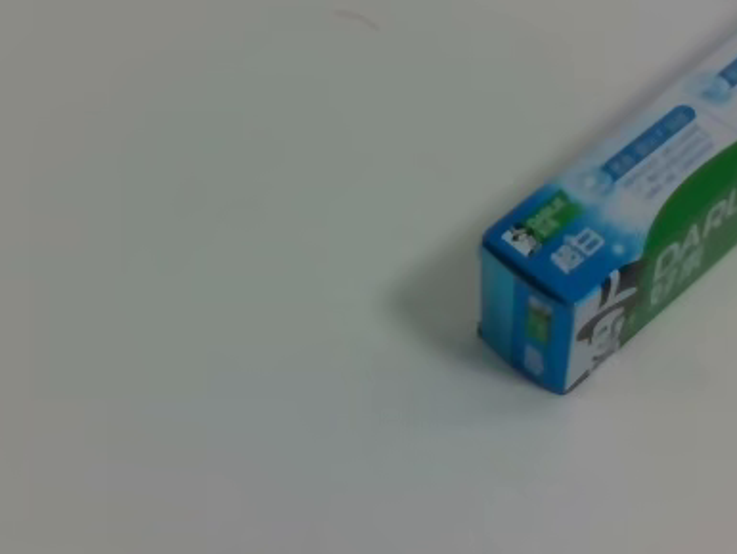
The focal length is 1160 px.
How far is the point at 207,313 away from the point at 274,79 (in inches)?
5.12

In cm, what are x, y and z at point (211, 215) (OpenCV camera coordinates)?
(-6.5, -2.6, 48.2)

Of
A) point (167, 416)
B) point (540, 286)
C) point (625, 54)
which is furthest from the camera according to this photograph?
point (625, 54)

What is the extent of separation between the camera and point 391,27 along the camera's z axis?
1.786 ft

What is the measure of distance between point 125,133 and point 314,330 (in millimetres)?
138

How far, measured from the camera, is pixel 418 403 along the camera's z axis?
16.74 inches

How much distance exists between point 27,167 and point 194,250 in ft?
0.297

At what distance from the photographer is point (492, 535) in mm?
394

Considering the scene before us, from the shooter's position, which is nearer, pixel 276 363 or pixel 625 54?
pixel 276 363

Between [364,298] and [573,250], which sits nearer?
[573,250]

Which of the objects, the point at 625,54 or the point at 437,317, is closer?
the point at 437,317

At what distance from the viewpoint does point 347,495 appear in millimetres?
405

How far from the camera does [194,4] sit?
1.839 feet

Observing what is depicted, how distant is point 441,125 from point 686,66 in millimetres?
113

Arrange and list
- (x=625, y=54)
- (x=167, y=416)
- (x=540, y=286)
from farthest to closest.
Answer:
(x=625, y=54) > (x=167, y=416) > (x=540, y=286)

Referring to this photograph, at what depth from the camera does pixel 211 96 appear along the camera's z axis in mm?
523

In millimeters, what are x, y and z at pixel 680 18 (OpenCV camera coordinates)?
(143, -119, 537)

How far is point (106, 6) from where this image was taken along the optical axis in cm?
56.3

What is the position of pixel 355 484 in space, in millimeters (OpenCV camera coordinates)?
(-5, 72, 408)

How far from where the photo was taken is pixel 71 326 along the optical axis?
452mm

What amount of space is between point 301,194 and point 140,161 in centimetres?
7.4

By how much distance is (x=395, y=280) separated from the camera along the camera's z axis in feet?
1.504

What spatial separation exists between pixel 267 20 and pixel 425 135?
4.21 inches
